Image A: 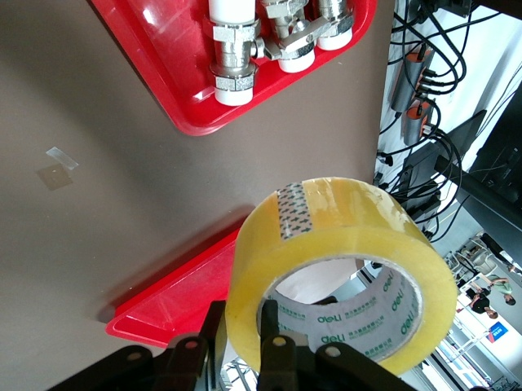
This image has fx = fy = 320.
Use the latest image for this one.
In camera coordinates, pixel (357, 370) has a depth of 4 inches.
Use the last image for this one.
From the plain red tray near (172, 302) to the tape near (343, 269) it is 24 inches.
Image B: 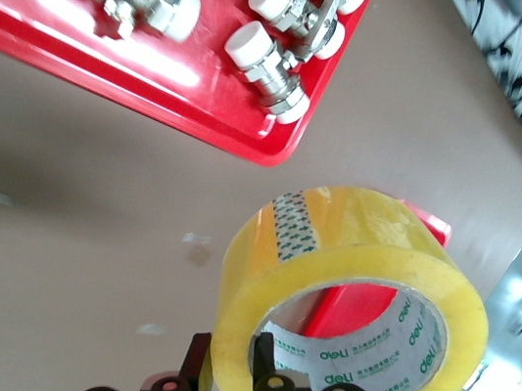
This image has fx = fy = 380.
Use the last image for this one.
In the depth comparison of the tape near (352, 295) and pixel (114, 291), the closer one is pixel (114, 291).
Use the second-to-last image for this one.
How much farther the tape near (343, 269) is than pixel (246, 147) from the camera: 23 inches.
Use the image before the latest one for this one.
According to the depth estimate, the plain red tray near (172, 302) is 23 inches from the camera.
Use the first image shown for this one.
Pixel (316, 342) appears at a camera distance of 7 inches.
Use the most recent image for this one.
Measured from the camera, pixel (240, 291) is 5 inches away.
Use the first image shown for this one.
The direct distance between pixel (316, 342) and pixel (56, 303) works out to 17 inches.
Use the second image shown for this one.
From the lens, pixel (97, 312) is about 16 inches away.
